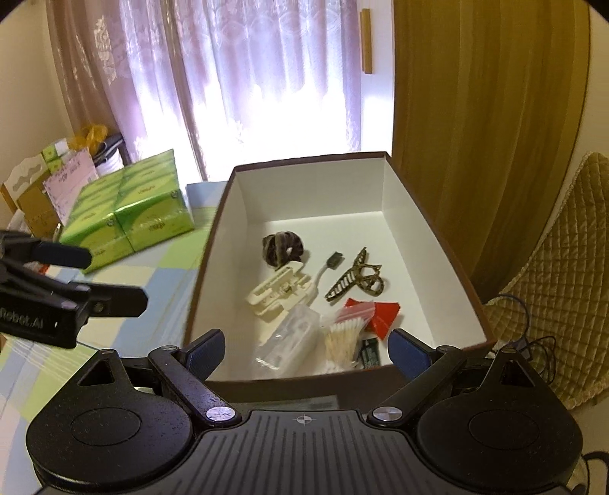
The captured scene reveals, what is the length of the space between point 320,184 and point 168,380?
0.41 metres

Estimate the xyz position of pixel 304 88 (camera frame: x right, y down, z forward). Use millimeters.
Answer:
(3, -809, 1150)

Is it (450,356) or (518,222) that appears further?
(518,222)

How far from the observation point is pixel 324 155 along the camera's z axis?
16.30 inches

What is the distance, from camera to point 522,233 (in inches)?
24.26

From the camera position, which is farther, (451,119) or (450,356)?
(451,119)

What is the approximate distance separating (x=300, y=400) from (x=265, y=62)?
1.37 meters

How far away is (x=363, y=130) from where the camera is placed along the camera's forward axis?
123.2 centimetres

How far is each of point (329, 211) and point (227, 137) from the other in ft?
3.60

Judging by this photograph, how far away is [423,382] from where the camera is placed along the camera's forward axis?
0.07 m

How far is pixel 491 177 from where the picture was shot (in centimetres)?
52.8

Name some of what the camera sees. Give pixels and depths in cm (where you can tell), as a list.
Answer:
- brown-rimmed white box (312, 159): 41.4 cm
- dark scrunchie (281, 246): 36.8 cm
- red packet (385, 310): 30.6 cm
- cream clip (280, 291): 34.2 cm
- clear plastic case (289, 338)
- toothbrush (330, 264): 39.5 cm

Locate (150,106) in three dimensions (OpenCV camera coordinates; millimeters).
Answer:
(-806, -824, 1180)

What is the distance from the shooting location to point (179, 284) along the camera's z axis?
0.41 metres

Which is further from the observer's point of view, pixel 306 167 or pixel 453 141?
pixel 453 141

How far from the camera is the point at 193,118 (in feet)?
4.08

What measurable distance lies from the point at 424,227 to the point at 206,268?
0.778ft

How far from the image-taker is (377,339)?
0.31m
